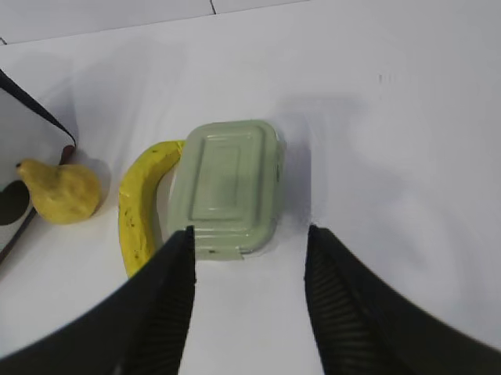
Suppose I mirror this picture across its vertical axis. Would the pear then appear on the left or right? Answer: right
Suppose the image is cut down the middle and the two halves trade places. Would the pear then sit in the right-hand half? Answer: yes
